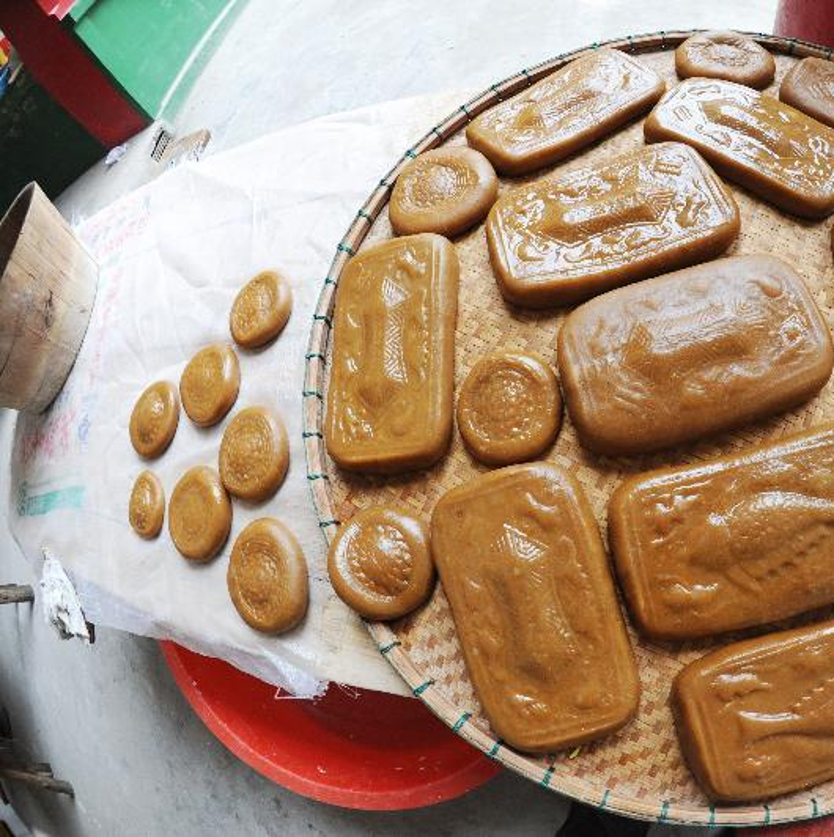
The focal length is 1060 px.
[request] Give me the direct distance from the red plastic basin @ <332, 740> to the small round cake @ <381, 562>.
A. 0.965 m
B. 0.455 m
[reply] B.
[request] teleop here, will the small round cake @ <381, 562> fit between the pads at 0.2 m open?
A. No
B. Yes
[reply] B.
[request] What depth would a depth sensor at the camera report for the small round cake @ <381, 562>?
A. 3.223 m
B. 6.295 m
C. 0.845 m
D. 1.651 m
[reply] C.
[request] How long is the flat oval cake @ <535, 608>?
A. 0.390 m
B. 0.213 m
[reply] B.
